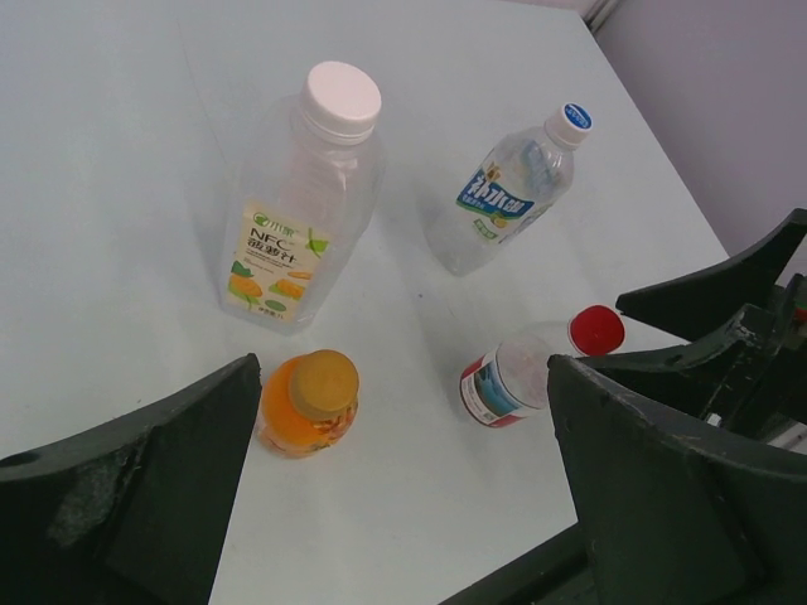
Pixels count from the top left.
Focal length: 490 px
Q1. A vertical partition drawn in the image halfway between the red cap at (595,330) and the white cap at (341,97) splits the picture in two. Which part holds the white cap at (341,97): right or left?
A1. Left

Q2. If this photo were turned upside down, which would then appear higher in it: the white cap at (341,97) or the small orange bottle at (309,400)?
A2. The small orange bottle

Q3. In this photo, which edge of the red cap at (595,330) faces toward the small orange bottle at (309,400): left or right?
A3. Left

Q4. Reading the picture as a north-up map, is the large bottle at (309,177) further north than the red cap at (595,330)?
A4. Yes

